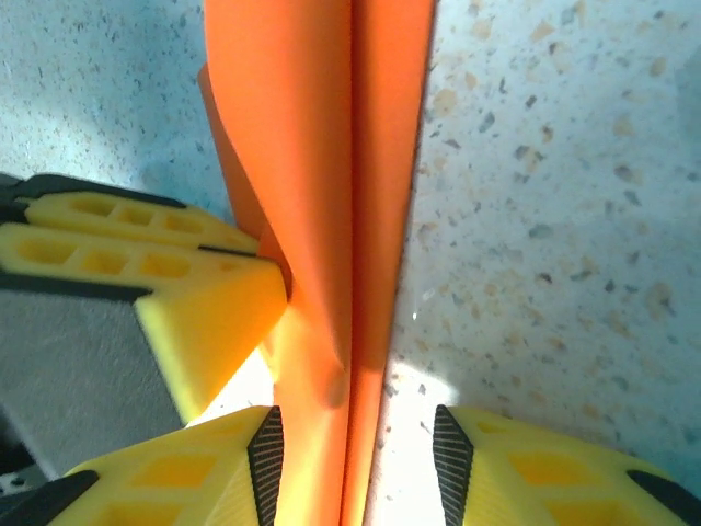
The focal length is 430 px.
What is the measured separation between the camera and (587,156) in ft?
0.212

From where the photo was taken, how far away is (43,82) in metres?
0.213

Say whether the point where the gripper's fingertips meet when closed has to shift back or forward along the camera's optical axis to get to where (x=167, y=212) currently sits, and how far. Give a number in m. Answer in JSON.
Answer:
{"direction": "forward", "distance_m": 0.026}

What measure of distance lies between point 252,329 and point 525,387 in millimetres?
63

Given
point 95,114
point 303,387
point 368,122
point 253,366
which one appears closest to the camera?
point 368,122

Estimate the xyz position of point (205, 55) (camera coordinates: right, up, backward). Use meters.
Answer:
(-0.041, 0.060, -0.120)

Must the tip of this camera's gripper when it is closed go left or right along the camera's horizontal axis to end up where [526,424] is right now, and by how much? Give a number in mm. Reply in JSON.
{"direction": "right", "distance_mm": 30}

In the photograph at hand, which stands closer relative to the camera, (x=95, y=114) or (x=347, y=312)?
(x=347, y=312)

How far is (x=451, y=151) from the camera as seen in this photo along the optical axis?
79 millimetres

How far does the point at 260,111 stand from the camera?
83 mm

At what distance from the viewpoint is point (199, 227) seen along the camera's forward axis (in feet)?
0.390

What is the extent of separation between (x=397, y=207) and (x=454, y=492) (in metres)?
0.055

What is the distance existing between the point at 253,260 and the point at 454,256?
5.1 centimetres

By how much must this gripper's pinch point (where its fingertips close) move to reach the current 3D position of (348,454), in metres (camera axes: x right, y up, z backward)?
(-0.002, -0.015, -0.020)

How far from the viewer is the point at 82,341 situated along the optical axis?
82 millimetres

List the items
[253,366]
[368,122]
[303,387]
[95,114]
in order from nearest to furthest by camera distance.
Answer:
[368,122], [303,387], [253,366], [95,114]

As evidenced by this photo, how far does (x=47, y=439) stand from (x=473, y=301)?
0.311 ft

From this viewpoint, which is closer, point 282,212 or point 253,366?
point 282,212

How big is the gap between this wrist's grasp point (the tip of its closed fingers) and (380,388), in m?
0.015

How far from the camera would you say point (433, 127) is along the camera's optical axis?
0.264 ft

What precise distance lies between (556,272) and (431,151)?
0.032 m

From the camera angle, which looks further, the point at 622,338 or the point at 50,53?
the point at 50,53

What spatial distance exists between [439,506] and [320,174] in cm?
8.5

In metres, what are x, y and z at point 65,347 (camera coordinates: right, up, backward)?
(-0.056, -0.016, -0.082)

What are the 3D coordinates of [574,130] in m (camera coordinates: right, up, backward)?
(0.034, 0.021, -0.065)

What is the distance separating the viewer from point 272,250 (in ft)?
0.368

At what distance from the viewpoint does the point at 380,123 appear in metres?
0.083
